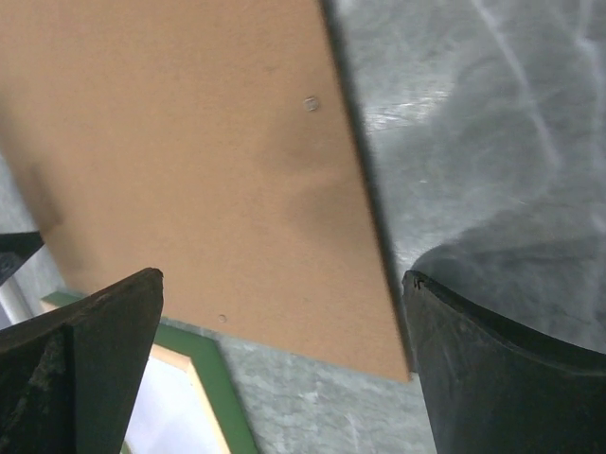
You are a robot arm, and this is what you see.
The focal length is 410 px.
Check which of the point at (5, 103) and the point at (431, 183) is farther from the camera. point at (5, 103)
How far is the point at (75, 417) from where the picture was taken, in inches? 3.6
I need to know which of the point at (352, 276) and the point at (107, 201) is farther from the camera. point at (107, 201)
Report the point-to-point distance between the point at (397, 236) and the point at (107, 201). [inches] 8.9
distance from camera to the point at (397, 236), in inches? 5.9
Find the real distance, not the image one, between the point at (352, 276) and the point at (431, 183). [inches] 2.1
